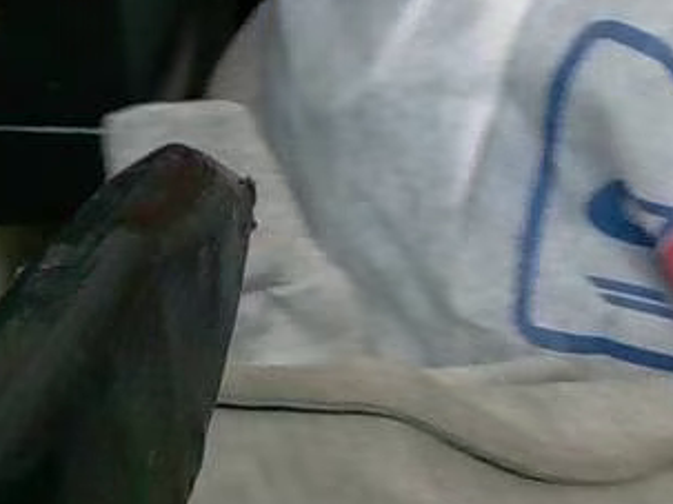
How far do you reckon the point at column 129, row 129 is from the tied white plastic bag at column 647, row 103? ~12.9 cm
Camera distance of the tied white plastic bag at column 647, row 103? ~21.4 cm
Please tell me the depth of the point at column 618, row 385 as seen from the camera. ~20.1 cm
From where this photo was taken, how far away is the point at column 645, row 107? ~21.4 cm
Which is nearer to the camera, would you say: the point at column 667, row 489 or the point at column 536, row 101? The point at column 667, row 489
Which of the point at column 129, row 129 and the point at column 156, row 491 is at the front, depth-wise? The point at column 156, row 491
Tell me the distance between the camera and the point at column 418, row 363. ~22.0 cm
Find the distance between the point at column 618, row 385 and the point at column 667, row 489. ~2.5 cm
